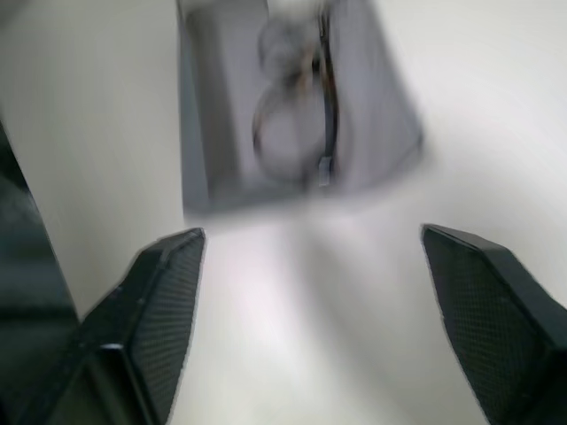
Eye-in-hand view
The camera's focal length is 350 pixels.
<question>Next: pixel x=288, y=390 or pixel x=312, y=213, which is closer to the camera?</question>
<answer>pixel x=288, y=390</answer>
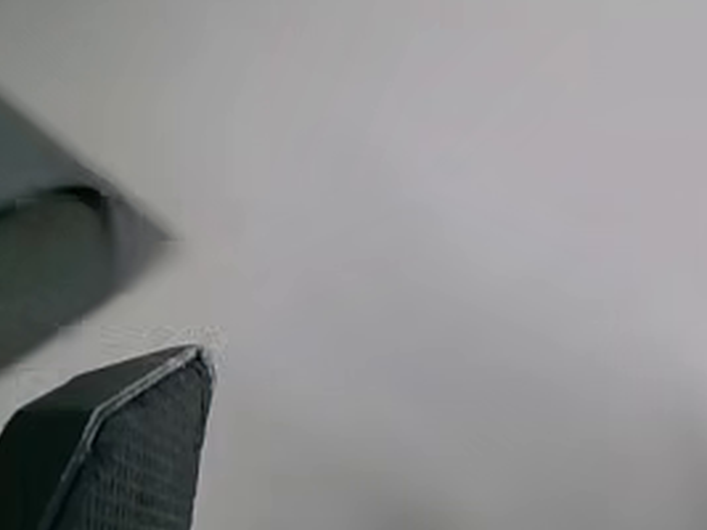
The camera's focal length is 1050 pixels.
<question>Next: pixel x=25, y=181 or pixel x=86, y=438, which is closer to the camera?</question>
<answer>pixel x=86, y=438</answer>
